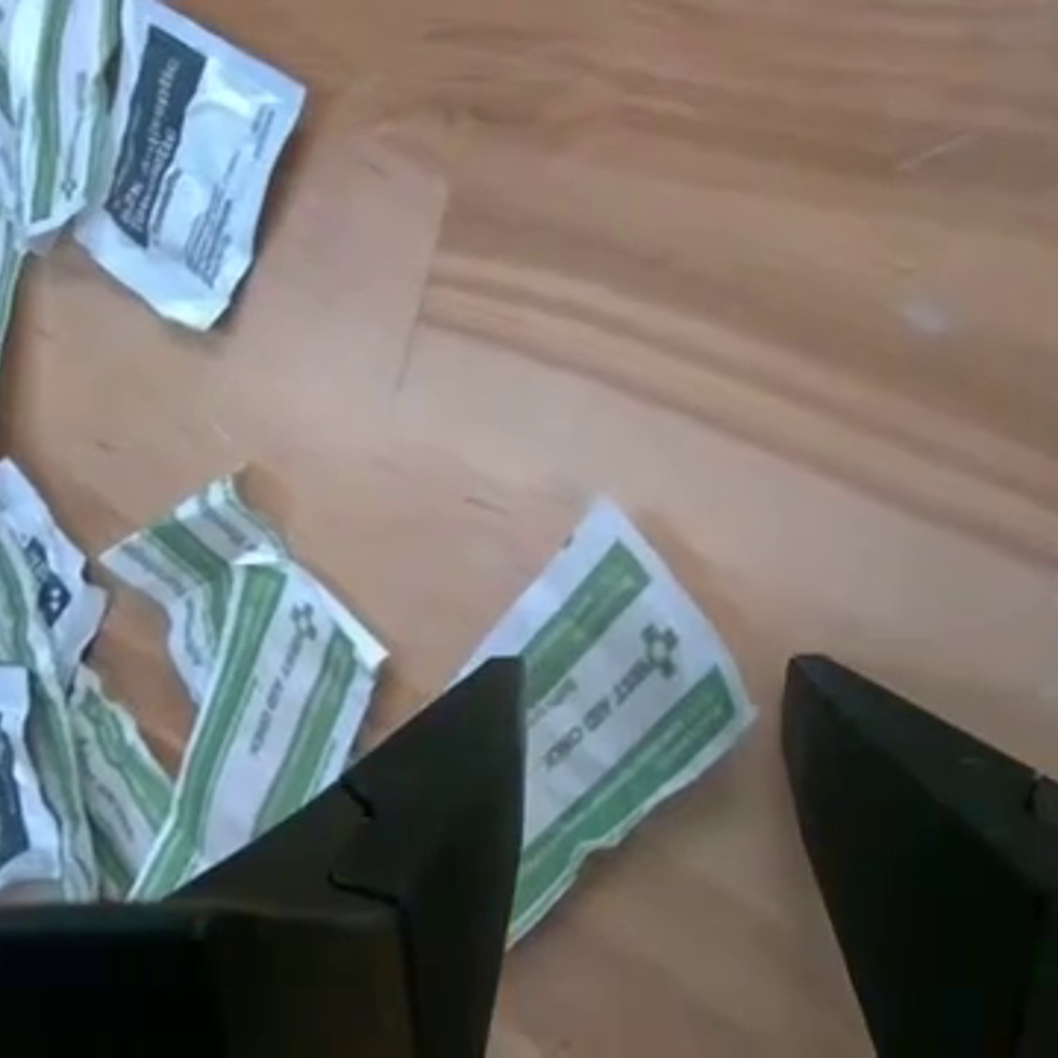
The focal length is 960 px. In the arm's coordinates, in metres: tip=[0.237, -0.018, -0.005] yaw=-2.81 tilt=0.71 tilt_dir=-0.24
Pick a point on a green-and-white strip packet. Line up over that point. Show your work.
Green-and-white strip packet: at (606, 706)
Spot straight below the gripper: (692, 686)
Offset right in the picture ≈ -0.012 m
Offset up in the picture ≈ -0.003 m
Picture right, in the arm's axes = (cos(yaw), sin(yaw)) = (cos(-2.81), sin(-2.81)) = (-0.946, -0.326)
Picture up, in the arm's axes = (-sin(yaw), cos(yaw)) = (0.326, -0.946)
Move = offset right · picture right + offset up · picture up = -0.012 · (-0.946, -0.326) + (-0.003) · (0.326, -0.946) = (0.010, 0.007) m
Goal = tip + move = (0.237, -0.018) + (0.010, 0.007) = (0.247, -0.011) m
Distance to move = √(0.010² + 0.007²) = 0.012 m
Lined up before the move (within 0.02 m)? 0.012 < 0.02, so yes
